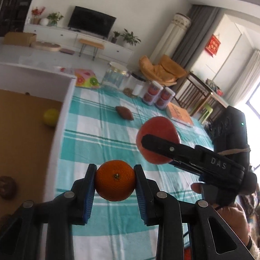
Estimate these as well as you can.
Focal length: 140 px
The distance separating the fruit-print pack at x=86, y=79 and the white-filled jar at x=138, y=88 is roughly 10.1 in.
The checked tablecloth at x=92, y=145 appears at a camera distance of 14.7 in.
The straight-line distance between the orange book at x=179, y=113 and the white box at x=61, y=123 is 28.2 in.
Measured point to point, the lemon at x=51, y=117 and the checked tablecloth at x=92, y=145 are 5.4 in apart.
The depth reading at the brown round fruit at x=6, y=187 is 6.3 in.
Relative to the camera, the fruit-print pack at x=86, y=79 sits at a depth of 21.4 in.
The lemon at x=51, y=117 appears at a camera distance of 12.3 in.
